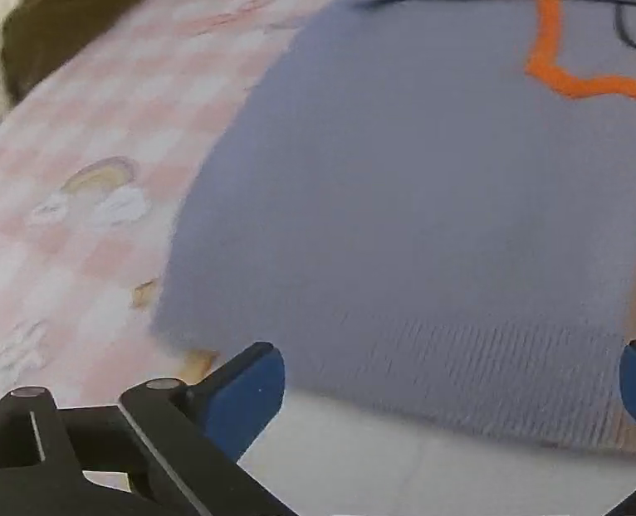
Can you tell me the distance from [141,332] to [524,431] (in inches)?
6.39

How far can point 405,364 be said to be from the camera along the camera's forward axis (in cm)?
19.7

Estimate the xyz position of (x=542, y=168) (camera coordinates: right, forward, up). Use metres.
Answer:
(0.087, 0.229, 0.034)

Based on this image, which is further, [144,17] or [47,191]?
[144,17]

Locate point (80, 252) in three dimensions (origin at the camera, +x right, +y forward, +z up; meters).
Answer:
(-0.125, 0.310, 0.001)

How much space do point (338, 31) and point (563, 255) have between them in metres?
0.205

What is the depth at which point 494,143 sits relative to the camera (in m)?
0.246

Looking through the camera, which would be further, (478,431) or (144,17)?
(144,17)

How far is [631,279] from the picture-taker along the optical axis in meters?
0.185

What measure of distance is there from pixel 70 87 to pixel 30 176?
0.106m

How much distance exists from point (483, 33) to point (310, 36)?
0.099m

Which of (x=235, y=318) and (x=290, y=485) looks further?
(x=235, y=318)

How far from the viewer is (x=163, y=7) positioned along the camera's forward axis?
0.499m

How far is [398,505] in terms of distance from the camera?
17.5 cm

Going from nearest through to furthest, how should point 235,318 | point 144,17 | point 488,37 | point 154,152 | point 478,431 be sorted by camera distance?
1. point 478,431
2. point 235,318
3. point 488,37
4. point 154,152
5. point 144,17

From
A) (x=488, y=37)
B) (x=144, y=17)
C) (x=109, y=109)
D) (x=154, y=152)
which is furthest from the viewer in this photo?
(x=144, y=17)

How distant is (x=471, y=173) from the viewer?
9.45 inches

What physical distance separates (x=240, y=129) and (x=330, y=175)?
0.063 m

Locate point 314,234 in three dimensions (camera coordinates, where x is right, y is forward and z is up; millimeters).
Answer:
(-2, 246, 9)

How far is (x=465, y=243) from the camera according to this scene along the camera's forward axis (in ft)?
0.720

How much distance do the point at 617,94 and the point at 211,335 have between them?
0.197 metres

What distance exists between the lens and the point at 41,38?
493 mm

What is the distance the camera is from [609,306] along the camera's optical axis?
182 mm
